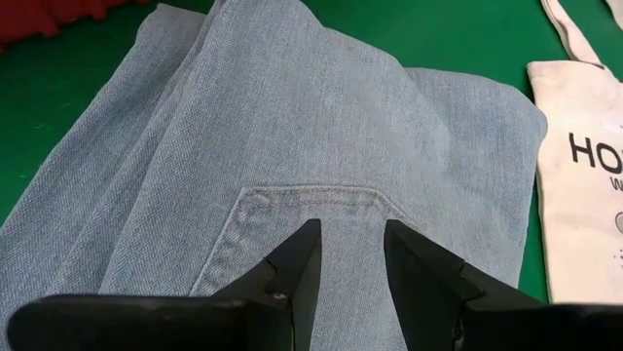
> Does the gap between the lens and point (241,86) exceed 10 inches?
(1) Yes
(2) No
(2)
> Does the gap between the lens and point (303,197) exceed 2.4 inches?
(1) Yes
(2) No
(1)
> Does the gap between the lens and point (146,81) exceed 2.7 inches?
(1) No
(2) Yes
(2)
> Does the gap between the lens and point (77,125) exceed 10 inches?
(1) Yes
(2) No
(2)
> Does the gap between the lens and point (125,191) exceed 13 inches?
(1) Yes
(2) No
(2)
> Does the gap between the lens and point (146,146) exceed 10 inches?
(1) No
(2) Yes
(1)
